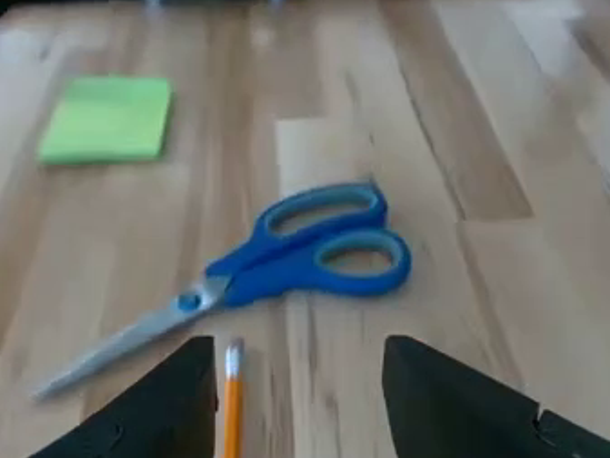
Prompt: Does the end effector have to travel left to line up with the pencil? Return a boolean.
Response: true

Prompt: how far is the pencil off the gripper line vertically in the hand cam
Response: Jog 9.0cm down.

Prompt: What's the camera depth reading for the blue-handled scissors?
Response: Roughly 28.3cm from the viewpoint.

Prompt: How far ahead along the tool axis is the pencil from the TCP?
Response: 9.3cm more.

